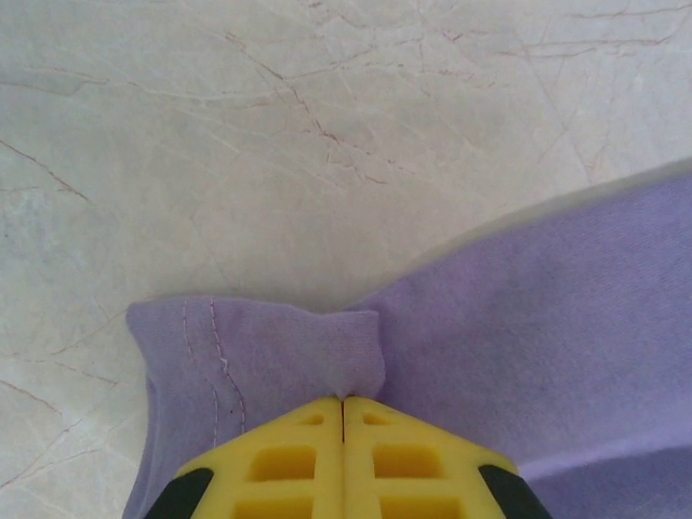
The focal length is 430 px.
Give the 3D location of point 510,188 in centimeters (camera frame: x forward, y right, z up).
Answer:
(9.7, 3.9, 1.7)

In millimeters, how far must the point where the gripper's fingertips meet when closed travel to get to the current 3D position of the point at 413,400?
19

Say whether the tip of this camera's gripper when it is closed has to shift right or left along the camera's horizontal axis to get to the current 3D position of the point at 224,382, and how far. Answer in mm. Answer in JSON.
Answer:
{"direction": "left", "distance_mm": 28}

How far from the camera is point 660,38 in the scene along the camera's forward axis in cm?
9.2

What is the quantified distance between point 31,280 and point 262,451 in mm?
78

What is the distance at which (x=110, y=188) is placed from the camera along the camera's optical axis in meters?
0.102

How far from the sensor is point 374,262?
3.93 inches

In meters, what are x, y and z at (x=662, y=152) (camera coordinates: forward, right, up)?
(0.094, 0.072, 0.024)

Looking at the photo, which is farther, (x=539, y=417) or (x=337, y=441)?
(x=539, y=417)

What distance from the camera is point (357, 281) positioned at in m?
0.100

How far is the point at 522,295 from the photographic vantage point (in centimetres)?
9.9

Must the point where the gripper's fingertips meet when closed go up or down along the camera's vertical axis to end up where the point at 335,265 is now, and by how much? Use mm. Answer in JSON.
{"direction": "up", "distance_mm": 34}

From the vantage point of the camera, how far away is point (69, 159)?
4.00 inches

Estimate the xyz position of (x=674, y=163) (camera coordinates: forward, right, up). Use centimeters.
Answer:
(9.4, 7.5, 2.2)

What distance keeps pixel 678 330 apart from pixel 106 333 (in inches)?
5.40

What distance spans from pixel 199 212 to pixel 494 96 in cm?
7.3

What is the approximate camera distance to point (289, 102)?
98mm

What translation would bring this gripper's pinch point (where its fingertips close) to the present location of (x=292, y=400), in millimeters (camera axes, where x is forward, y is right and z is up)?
(6, -12, 3)

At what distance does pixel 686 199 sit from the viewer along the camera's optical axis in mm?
95

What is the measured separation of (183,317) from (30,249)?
0.139 ft

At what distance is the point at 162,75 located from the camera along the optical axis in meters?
0.099

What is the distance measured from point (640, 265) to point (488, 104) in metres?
0.051

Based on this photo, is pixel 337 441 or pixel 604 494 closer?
pixel 337 441

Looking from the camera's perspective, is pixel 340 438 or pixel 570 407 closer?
pixel 340 438
